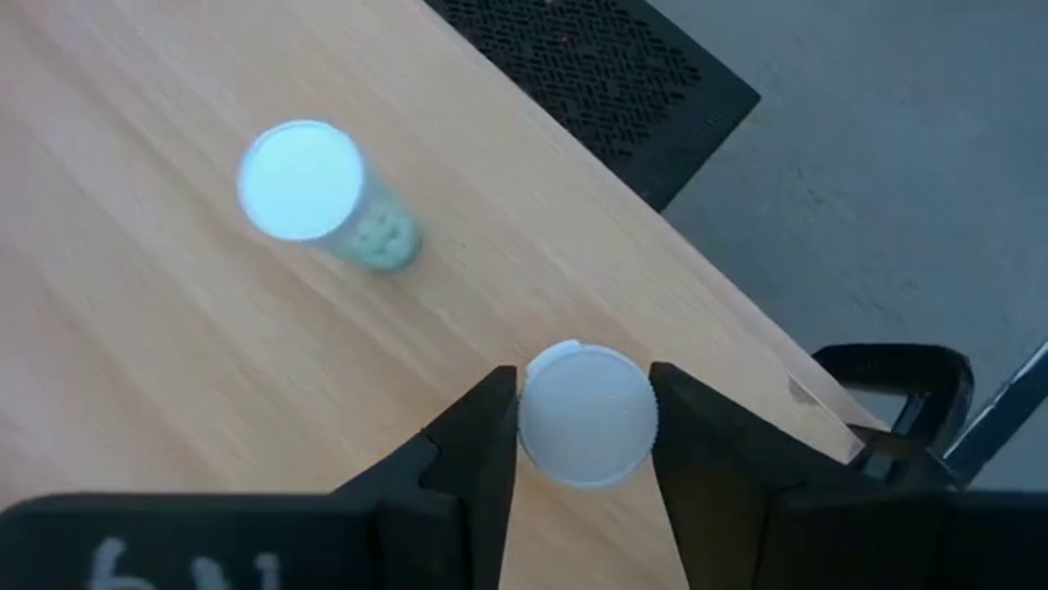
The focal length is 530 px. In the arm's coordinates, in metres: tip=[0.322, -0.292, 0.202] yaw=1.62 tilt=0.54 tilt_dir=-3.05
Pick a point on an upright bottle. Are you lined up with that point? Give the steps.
Upright bottle: at (590, 415)
Where the gripper would land: (583, 387)
Gap right in the picture ≈ 0.001 m
Gap up in the picture ≈ -0.006 m
Picture right, in the arm's axes = (cos(yaw), sin(yaw)) = (cos(1.62), sin(1.62)) = (-0.049, 0.999)
Picture up, in the arm's axes = (-sin(yaw), cos(yaw)) = (-0.999, -0.049)
Move = gap right × picture right + gap up × picture up = 0.001 × (-0.049, 0.999) + (-0.006) × (-0.999, -0.049) = (0.006, 0.001) m
Target = tip + move = (0.322, -0.292) + (0.006, 0.001) = (0.328, -0.291) m
Length of the move = √(0.006² + 0.001²) = 0.006 m
Lined up (within 0.02 m)? 0.006 < 0.02, so yes
